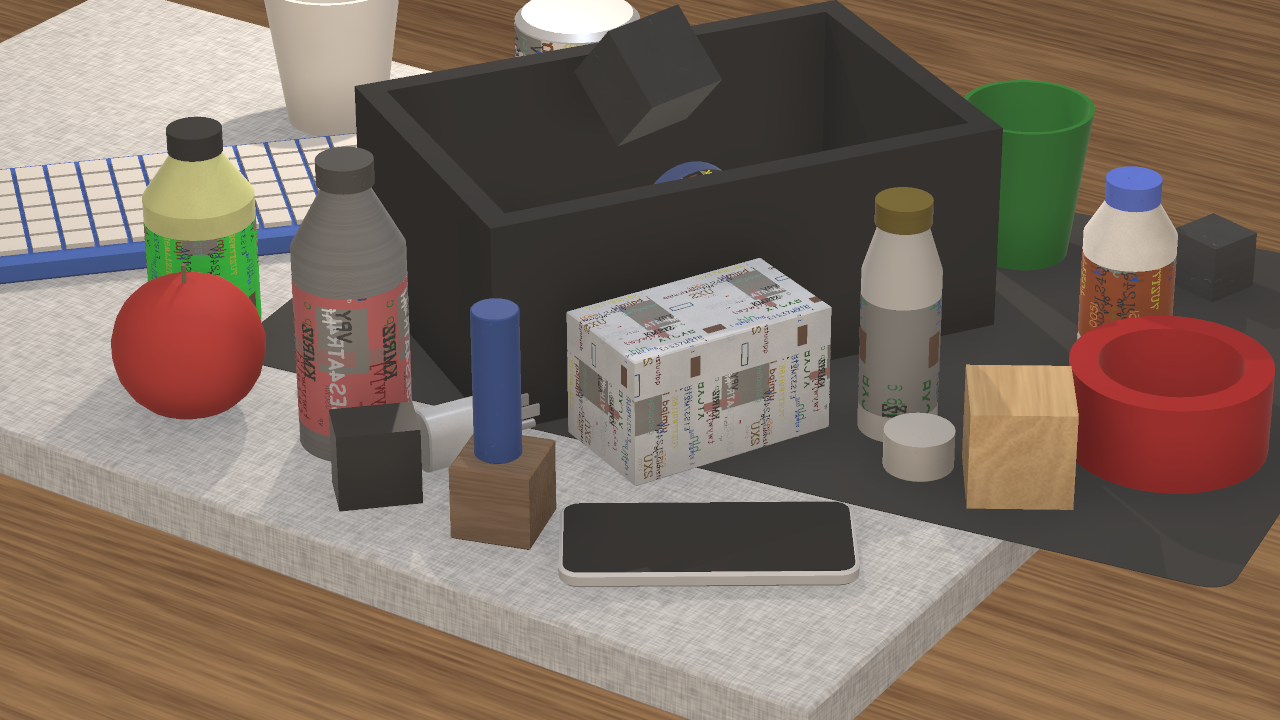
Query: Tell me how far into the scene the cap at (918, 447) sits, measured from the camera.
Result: Around 191 centimetres.
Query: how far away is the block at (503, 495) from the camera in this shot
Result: Around 185 centimetres.
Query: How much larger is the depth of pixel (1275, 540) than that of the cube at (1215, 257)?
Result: Around 113 centimetres.
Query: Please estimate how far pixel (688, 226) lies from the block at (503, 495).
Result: Around 20 centimetres.
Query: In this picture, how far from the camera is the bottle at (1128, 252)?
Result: Around 199 centimetres.
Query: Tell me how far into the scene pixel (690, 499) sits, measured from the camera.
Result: Around 191 centimetres.
